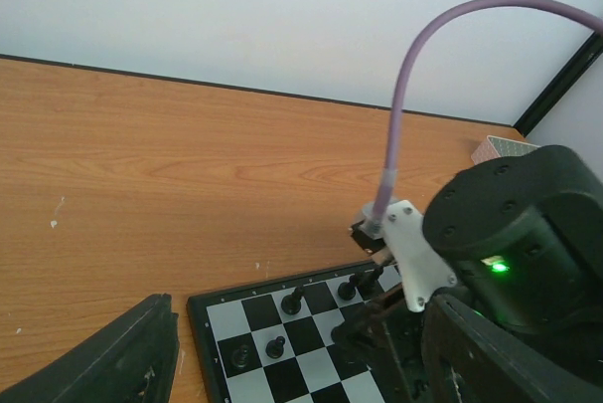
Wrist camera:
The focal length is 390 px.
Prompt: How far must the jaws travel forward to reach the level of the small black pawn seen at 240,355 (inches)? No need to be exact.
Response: Estimated 6 inches.

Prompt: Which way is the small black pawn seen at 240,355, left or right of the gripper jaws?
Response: Pretty sure it's left.

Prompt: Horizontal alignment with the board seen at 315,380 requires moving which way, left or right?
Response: Hmm, right.

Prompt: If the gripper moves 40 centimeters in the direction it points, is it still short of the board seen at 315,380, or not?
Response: no

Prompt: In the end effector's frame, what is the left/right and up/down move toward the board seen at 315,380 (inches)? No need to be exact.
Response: You'd move 1 inch right and 9 inches down.

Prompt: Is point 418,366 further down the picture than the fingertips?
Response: Yes.

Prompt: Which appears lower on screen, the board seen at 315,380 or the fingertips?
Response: The board seen at 315,380 is lower in the image.

